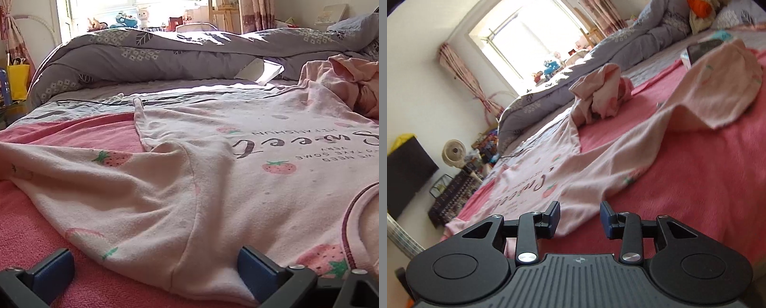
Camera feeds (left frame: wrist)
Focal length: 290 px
What's the depth to the crumpled pink garment at pixel <361, 87> (millimetres)?
Answer:
515 mm
Along the optical axis, what's the offset from the surface at <270, 166> to the surface at <82, 35> (millimetres)?
Answer:
792 mm
Which is further into the scene, the surface at <109, 134> or the rolled grey quilt at pixel <194, 52>?
Answer:
the rolled grey quilt at pixel <194, 52>
how far away is the surface at <93, 292> from the camera in this shot
(Unit: millimetres)
Answer:
118 mm
Quick one: how much further out is the surface at <27, 166> than the surface at <69, 285> (millimetres)?
Answer:
96 mm
How far into the scene is the surface at <274, 232>, counting from the camera (millimetres)?
Answer:
159 mm
If you measured straight from the crumpled pink garment at pixel <361, 87> to the surface at <82, 35> with a ruler, what would you get (millimetres)?
Answer:
993 mm
